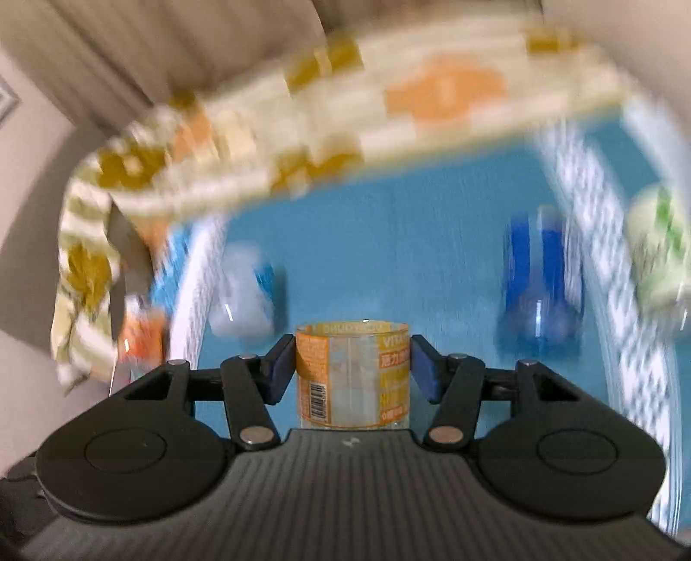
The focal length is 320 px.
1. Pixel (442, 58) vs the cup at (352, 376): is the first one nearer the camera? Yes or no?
no
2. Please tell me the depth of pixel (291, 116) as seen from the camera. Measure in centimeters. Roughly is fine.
86 centimeters
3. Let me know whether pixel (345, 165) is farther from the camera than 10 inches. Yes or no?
yes
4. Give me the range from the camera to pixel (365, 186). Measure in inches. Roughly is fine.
14 inches
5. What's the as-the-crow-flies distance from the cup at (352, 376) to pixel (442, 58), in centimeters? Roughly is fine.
91 centimeters
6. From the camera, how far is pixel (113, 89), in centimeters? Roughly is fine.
107 centimeters
